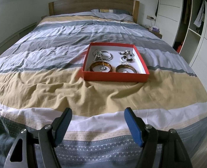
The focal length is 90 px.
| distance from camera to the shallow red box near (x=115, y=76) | 0.255 meters. |
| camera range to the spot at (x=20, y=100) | 0.178 meters. |
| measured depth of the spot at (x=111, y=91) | 0.238 meters. |
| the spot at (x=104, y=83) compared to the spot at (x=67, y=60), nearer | The spot at (x=104, y=83). |
